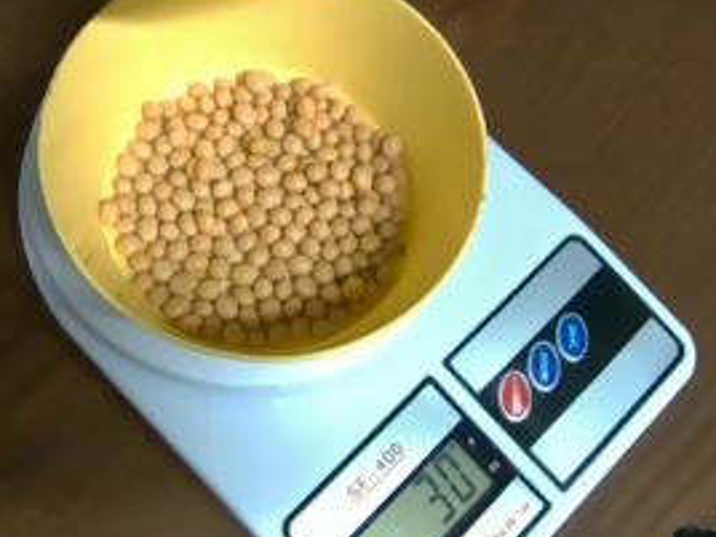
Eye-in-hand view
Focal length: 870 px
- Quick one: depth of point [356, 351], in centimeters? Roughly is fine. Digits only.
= 24
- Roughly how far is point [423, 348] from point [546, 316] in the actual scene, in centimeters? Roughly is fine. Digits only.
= 4
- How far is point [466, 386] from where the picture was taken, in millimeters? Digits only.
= 283
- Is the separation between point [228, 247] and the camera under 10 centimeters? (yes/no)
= No.
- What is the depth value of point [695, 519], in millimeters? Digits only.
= 300
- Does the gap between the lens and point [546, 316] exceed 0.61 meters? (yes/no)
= No.
